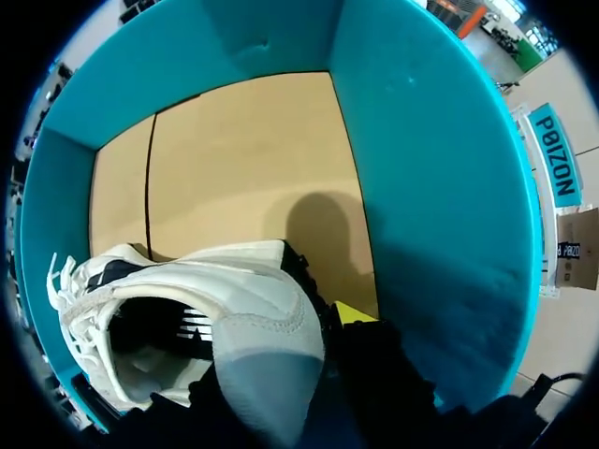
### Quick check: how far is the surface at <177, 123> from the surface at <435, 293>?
About 0.262 m, straight-line.

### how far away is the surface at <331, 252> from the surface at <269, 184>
Straight line: 0.076 m.

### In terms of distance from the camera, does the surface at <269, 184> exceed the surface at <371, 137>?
yes

